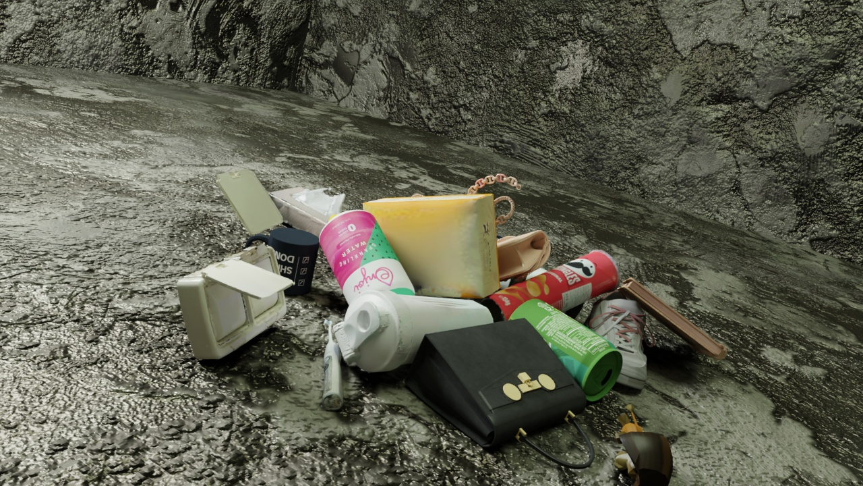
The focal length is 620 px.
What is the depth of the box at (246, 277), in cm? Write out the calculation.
Edges: (217, 177), (245, 344)
True size parallel to the image plane ≈ 18.8 cm
Size in the image = √((245 − 217)² + (344 − 177)²) = 169 px
Depth = focal length × true size / size in the image = 620 × 18.8 / 169 = 69.0 cm
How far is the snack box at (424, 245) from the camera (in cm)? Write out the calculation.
Edges: (362, 207), (494, 207)
True size parallel to the image plane ≈ 19.7 cm
Size in the image = 494 − 362 = 132 px
Depth = focal length × true size / size in the image = 620 × 19.7 / 132 = 92.5 cm
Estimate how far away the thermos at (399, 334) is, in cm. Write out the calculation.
Edges: (347, 363), (474, 300)
True size parallel to the image plane ≈ 17.6 cm
Size in the image = √((474 − 347)² + (363 − 300)²) = 142 px
Depth = focal length × true size / size in the image = 620 × 17.6 / 142 = 76.8 cm
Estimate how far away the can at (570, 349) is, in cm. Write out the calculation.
Edges: (526, 301), (611, 388)
True size parallel to the image plane ≈ 16.2 cm
Size in the image = √((611 − 526)² + (388 − 301)²) = 122 px
Depth = focal length × true size / size in the image = 620 × 16.2 / 122 = 82.3 cm
